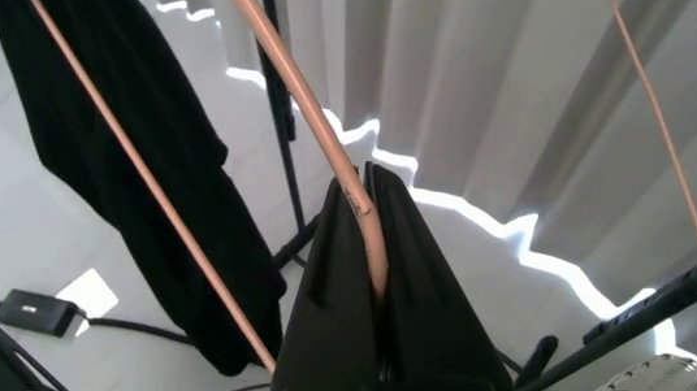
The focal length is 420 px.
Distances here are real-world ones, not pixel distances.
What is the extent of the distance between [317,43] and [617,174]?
0.92 meters

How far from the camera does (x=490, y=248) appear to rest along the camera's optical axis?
126.9cm

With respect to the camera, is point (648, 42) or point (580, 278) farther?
point (580, 278)

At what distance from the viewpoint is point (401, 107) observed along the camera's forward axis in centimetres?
128.5

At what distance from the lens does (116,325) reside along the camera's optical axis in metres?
1.15

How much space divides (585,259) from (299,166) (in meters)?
0.90

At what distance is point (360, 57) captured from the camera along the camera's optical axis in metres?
1.27

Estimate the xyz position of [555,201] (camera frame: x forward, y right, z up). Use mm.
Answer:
(1093, 528, -16)

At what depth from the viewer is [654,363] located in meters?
0.69

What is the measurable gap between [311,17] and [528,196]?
83.5cm

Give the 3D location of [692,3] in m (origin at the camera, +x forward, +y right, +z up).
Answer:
(0.683, 0.547, 0.307)

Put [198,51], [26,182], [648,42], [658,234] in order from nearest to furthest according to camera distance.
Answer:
[648,42], [658,234], [26,182], [198,51]

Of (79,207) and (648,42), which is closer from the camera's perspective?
(648,42)

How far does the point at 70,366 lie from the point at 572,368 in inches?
47.36

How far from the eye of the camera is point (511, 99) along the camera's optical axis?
1009 millimetres

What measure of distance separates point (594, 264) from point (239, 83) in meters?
1.38

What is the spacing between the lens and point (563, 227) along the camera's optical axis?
1.10m

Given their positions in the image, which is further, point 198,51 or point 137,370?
point 198,51

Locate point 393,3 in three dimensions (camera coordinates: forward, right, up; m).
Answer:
(1.078, 0.115, 0.496)

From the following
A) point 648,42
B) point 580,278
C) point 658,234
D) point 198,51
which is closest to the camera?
point 648,42

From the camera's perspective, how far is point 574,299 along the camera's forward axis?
1.17 metres

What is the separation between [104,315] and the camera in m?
1.17

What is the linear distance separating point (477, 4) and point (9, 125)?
1.72m
